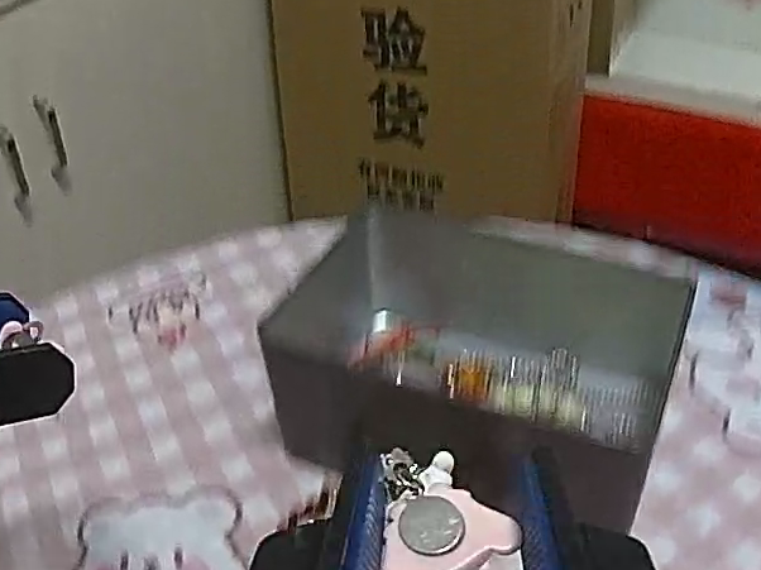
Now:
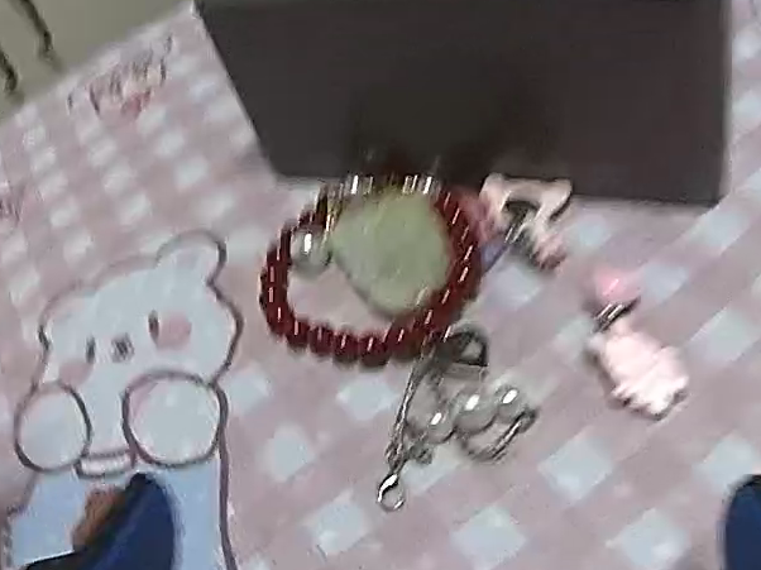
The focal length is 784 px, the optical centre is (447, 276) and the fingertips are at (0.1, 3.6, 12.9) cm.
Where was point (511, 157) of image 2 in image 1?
[477, 486]
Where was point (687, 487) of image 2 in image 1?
out of view
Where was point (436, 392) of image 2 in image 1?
out of view
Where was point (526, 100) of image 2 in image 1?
[494, 449]
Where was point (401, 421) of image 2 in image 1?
out of view
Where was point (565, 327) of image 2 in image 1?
out of view
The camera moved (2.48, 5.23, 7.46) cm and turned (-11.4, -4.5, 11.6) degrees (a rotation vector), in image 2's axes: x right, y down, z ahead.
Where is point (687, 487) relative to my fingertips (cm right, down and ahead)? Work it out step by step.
Match in image 1: out of view, so can't triangulate
Depth: about 15.5 cm
Right of the camera: about 5.0 cm
Down from the camera: about 4.4 cm
Offset = (right, down, depth) - fingertips = (5.0, 4.4, 15.5) - (0.1, 3.6, 12.9) = (4.9, 0.8, 2.6) cm
Between the fingers? no
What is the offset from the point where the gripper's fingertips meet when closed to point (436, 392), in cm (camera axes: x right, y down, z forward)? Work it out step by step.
Match in image 1: out of view, so can't triangulate
Depth: about 18.3 cm
Right of the camera = (x - centre x) * depth / focal length = (436 - 447) * 18.3 / 784 = -0.3 cm
Down from the camera = (y - centre y) * depth / focal length = (392 - 276) * 18.3 / 784 = 2.7 cm
Offset = (right, down, depth) - fingertips = (-0.3, 2.7, 18.3) - (0.1, 3.6, 12.9) = (-0.4, -0.9, 5.4) cm
Between the fingers? no
